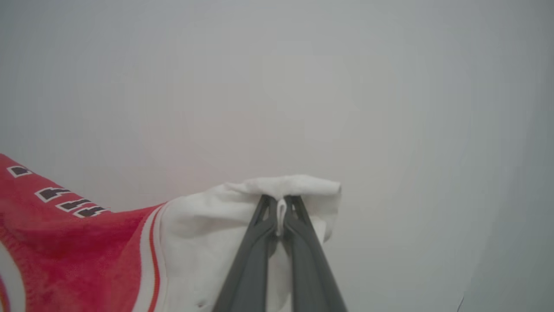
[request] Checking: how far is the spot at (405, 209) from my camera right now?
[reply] about 330 mm
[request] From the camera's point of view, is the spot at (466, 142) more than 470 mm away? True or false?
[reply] false
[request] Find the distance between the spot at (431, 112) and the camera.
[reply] about 331 mm
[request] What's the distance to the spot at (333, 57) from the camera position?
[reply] about 336 mm
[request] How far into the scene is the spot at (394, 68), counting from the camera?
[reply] about 332 mm
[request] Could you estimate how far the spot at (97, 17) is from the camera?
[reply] about 348 mm
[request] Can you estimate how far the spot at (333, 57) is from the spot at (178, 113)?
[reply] about 261 mm
